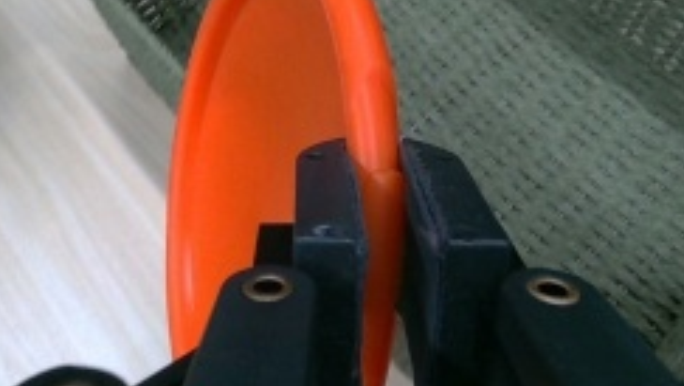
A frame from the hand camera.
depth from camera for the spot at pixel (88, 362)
It's roughly 37.1 cm from the lens.
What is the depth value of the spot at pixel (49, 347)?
Close to 37.6 cm.
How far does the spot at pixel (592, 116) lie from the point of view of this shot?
Around 40.1 cm.
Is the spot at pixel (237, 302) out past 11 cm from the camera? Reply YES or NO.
NO
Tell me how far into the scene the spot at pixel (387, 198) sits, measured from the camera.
Maybe 9.2 cm.
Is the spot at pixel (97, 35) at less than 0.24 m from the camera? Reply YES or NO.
NO
